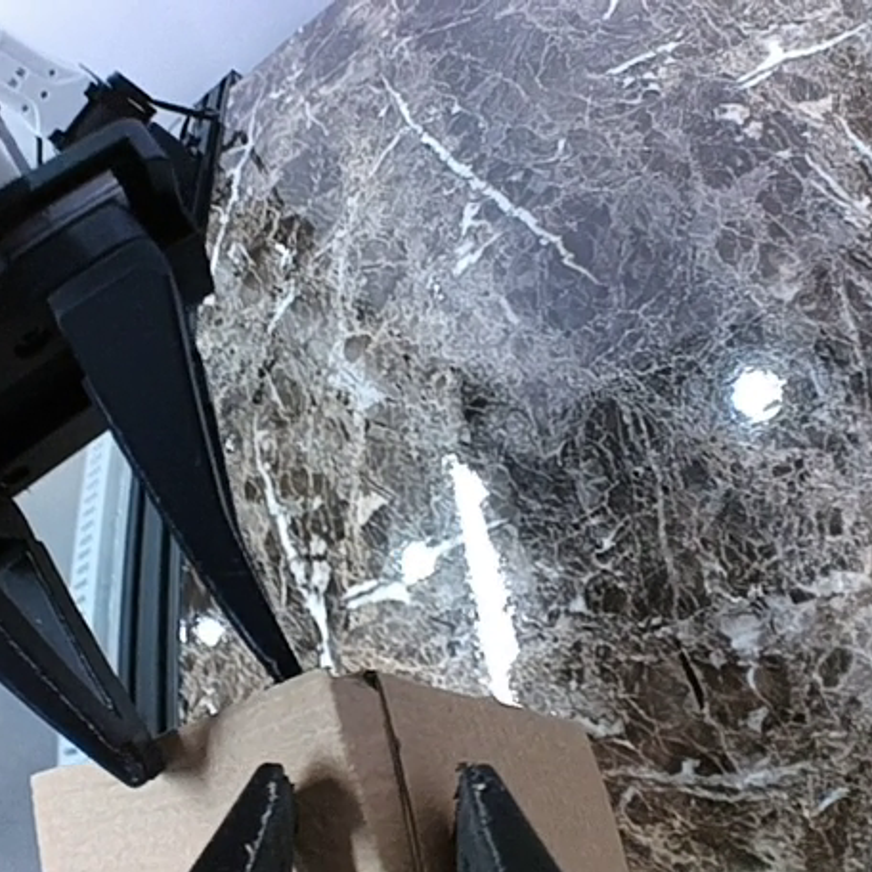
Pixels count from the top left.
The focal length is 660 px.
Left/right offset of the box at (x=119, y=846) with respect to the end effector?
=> left: 5.4 centimeters
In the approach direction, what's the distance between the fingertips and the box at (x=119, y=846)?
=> 0.6 centimeters
